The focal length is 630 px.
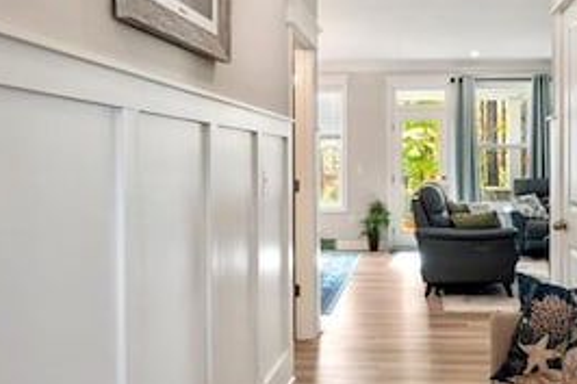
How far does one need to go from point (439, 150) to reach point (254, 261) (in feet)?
21.5

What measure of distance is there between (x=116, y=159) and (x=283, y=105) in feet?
6.46

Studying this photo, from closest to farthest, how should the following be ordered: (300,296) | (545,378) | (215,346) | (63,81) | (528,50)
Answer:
(63,81) → (545,378) → (215,346) → (300,296) → (528,50)

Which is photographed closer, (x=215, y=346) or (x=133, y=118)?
(x=133, y=118)

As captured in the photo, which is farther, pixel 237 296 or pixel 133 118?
pixel 237 296

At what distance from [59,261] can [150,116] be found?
1.79ft

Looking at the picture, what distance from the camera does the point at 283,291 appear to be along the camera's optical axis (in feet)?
11.4

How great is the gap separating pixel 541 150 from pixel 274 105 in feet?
20.8

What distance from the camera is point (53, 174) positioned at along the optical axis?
140 cm

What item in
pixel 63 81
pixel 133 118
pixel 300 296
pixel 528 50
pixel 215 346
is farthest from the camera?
pixel 528 50

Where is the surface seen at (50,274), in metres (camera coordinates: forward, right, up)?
(1.40, -0.47, -0.16)

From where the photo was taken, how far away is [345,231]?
922 cm

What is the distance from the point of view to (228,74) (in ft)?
8.37

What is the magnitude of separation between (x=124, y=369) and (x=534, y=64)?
8213 mm

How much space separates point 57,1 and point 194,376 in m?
1.28

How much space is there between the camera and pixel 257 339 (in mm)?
2935

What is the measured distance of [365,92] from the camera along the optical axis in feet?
29.9

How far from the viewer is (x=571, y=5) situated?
9.56 feet

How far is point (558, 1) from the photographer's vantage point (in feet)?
9.95

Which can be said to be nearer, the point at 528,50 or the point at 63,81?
the point at 63,81

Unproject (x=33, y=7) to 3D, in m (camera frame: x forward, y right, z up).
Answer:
(1.32, -0.48, 0.36)

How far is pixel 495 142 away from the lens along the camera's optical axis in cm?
887

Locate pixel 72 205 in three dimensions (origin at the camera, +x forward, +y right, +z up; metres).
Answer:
(1.48, -0.45, -0.02)
